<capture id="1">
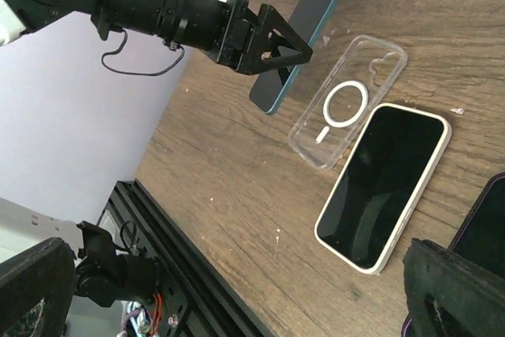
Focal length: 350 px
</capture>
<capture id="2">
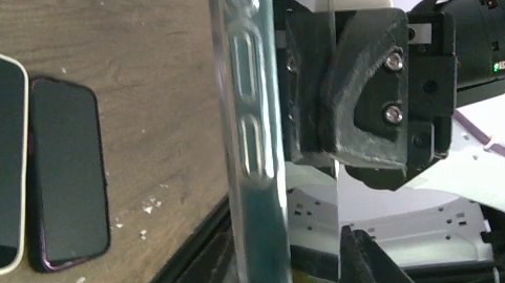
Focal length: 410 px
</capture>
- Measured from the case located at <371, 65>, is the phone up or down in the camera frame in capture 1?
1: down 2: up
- 1
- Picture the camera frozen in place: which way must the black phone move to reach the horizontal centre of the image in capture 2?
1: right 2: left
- 1
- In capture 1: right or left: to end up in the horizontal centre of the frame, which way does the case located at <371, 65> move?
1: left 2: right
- 1
